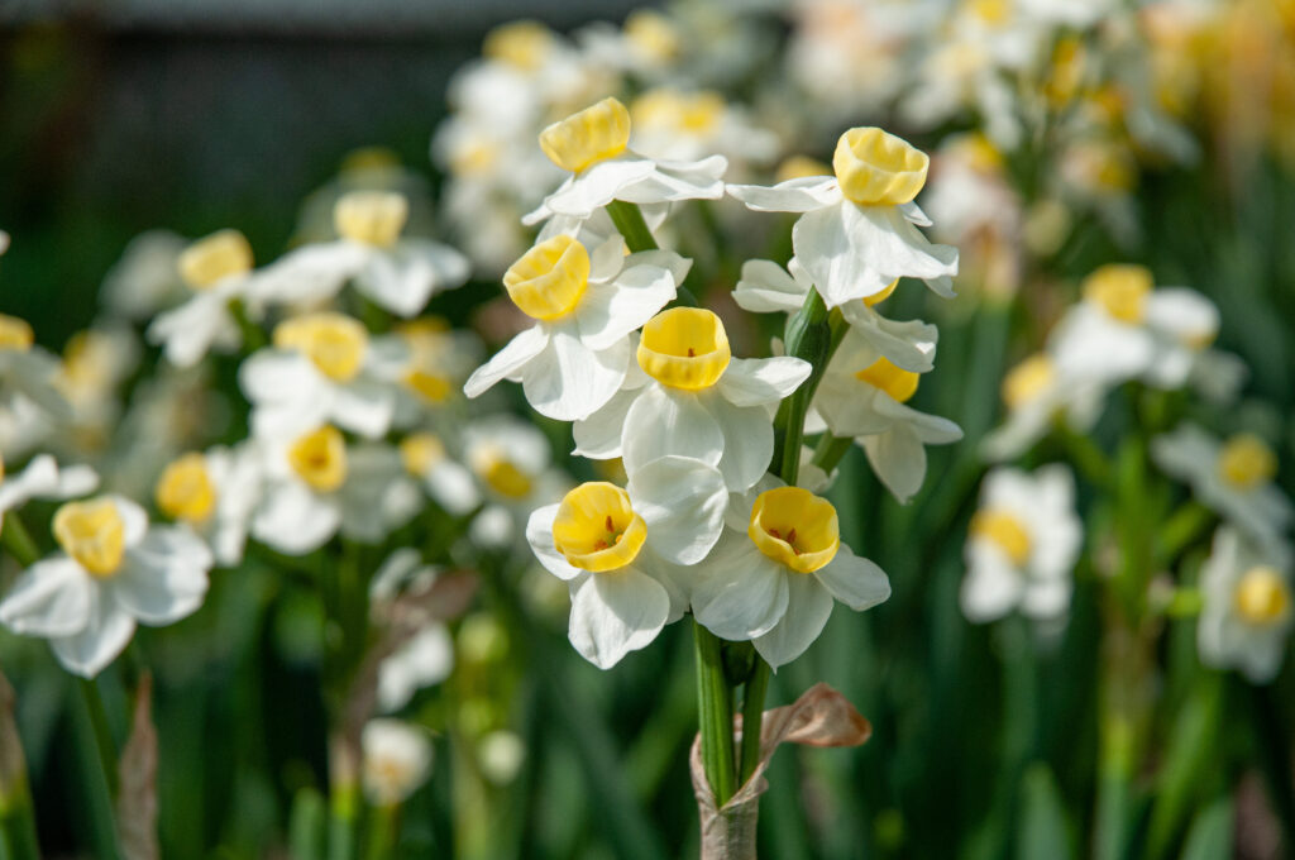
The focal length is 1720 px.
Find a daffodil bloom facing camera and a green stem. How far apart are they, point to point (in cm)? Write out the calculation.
Daffodil bloom facing camera: at (860, 219), depth ≈ 28.8 cm
Green stem: at (715, 715), depth ≈ 28.8 cm
Offset across the image ≈ 8.6 cm
Depth offset = 28.8 - 28.8 = 0.0 cm
Distance = sqrt(offset across the image^2 + depth offset^2) = sqrt(8.6^2 + 0.0^2) = 8.6 cm
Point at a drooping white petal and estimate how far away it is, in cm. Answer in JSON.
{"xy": [679, 506], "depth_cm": 27.1}
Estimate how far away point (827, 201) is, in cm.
29.2
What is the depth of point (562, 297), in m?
0.29
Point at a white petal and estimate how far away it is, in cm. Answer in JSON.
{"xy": [791, 195], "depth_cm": 29.3}
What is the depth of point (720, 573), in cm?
27.9
